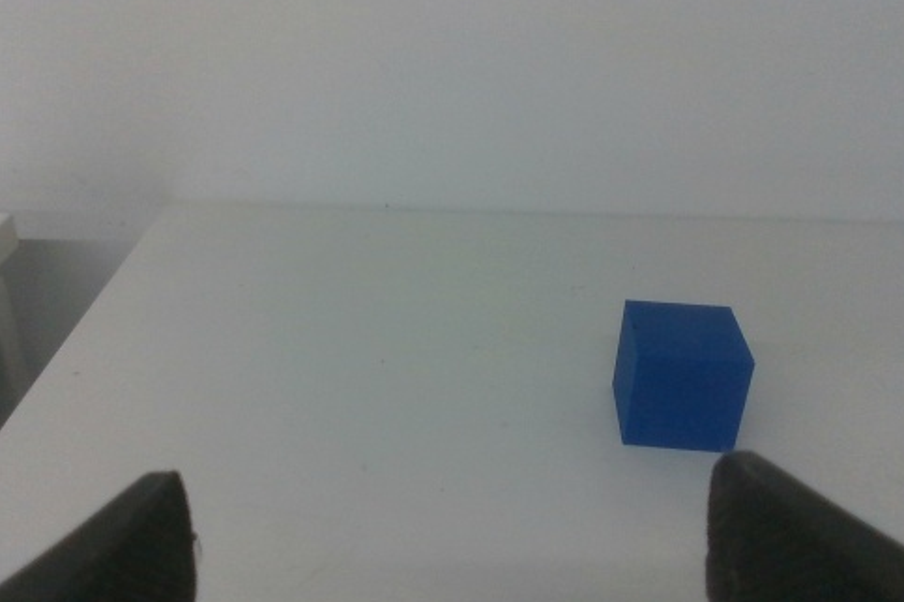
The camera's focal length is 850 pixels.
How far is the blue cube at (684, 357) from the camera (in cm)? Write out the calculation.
Physical span ≈ 6.6 cm
Opposite edges: (678, 447), (688, 305)
Span in the image = √((688 − 678)² + (447 − 305)²) = 142 px
Depth = focal length × physical span ÷ span in the image = 850 × 6.6 ÷ 142 = 39.5 cm
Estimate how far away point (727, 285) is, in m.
0.539
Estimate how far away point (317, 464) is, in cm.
38.1
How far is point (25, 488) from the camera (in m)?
0.364
